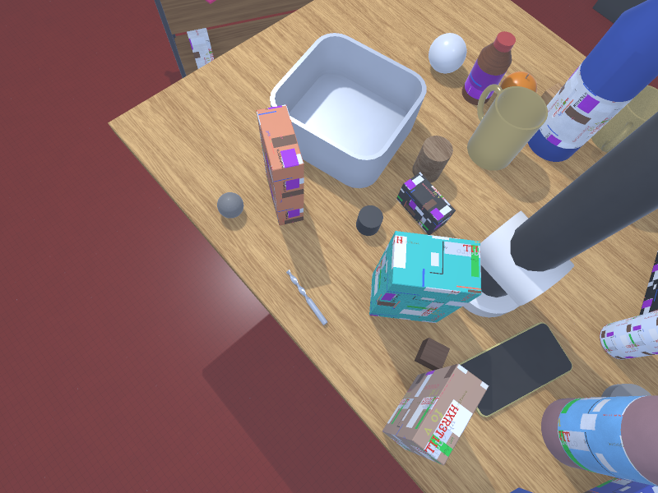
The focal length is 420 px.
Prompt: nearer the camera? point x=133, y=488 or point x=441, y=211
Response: It looks like point x=441, y=211 is nearer.

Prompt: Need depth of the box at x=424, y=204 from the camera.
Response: It's about 632 millimetres away.

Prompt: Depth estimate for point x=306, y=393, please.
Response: Somewhere near 1329 millimetres.

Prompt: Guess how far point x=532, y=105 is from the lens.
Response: Maybe 656 millimetres.

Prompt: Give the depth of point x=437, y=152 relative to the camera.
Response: I'd say 647 millimetres.

